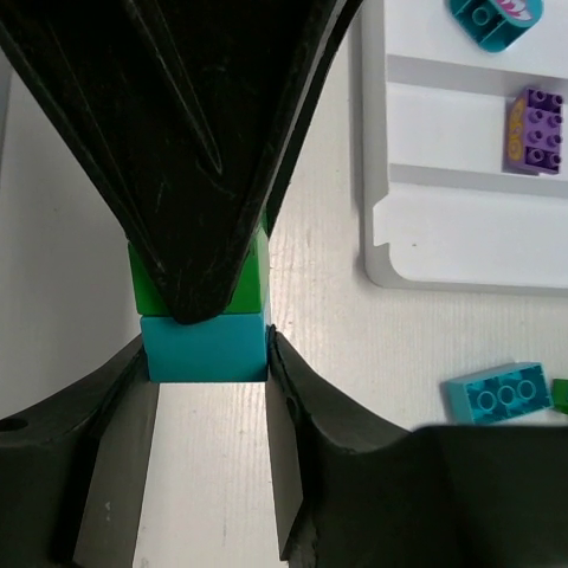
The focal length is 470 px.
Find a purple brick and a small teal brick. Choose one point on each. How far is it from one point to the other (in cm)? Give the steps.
Purple brick: at (535, 113), depth ≈ 34.7 cm
Small teal brick: at (509, 391), depth ≈ 31.8 cm
Offset across the image ≈ 20.8 cm
Depth offset = 34.7 - 31.8 = 2.9 cm
Total distance = sqrt(offset across the image^2 + depth offset^2) = sqrt(20.8^2 + 2.9^2) = 21.0 cm
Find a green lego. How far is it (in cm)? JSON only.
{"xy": [249, 298], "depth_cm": 11.3}
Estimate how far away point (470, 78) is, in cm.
34.6
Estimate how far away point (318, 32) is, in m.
0.077
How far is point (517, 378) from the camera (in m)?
0.328
